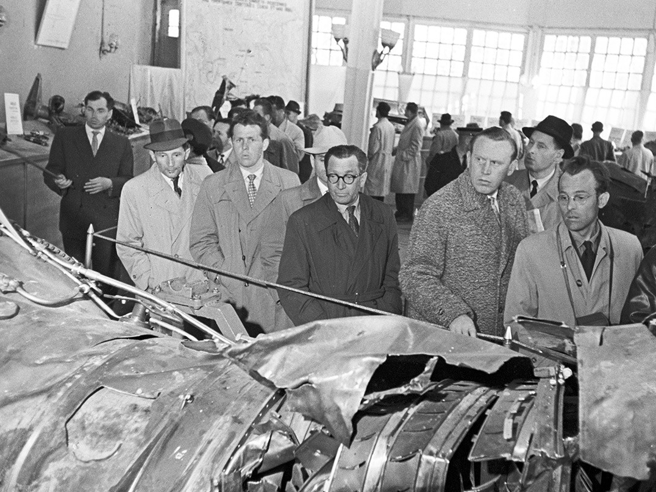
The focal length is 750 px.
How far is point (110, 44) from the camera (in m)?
8.547
